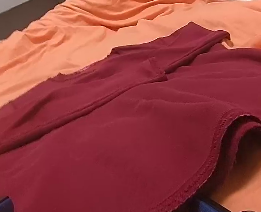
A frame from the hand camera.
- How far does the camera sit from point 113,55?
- 62.4 cm
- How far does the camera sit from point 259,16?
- 54.6 cm
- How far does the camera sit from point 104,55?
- 64.9 cm
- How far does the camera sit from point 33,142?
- 33.7 cm
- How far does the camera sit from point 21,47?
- 93.5 cm
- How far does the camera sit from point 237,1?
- 67.0 cm
